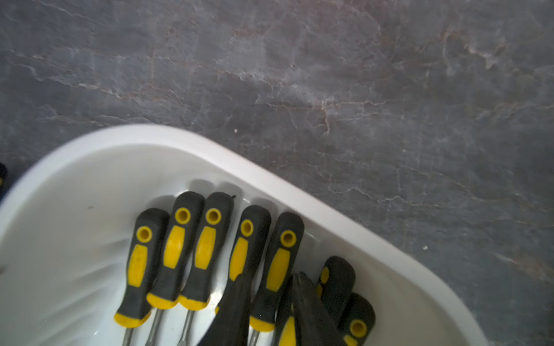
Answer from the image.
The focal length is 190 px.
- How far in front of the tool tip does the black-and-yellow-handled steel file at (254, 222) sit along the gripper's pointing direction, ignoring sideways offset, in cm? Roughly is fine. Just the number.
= 2
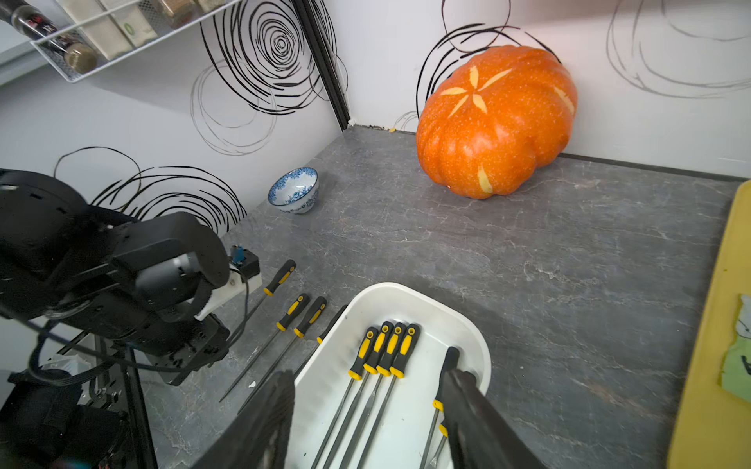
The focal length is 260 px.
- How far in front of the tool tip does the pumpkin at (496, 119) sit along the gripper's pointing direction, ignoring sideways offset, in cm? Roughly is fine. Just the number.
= 31
